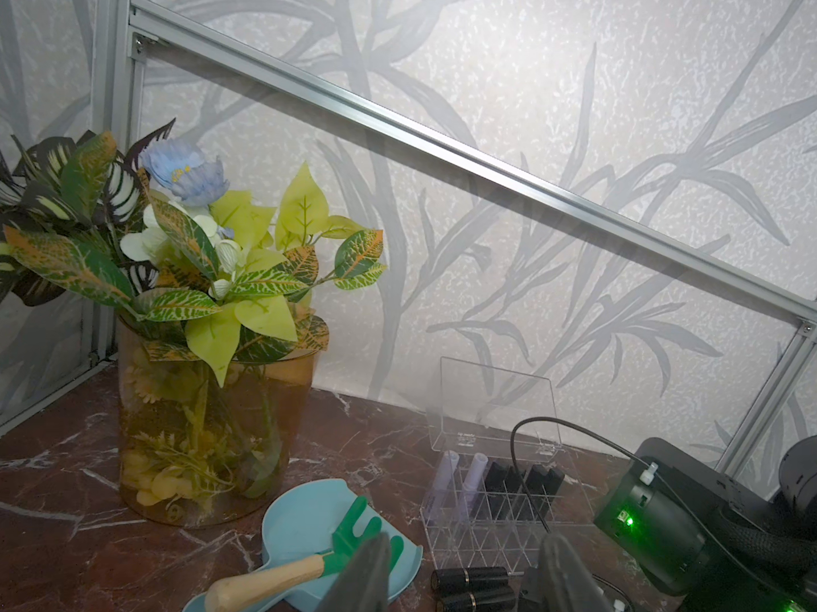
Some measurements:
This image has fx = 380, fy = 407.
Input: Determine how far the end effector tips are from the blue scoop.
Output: Roughly 353 mm
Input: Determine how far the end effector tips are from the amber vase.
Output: Roughly 329 mm
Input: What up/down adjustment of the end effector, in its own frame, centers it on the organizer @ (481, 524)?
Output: Down 297 mm
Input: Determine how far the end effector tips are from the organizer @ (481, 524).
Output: Roughly 387 mm
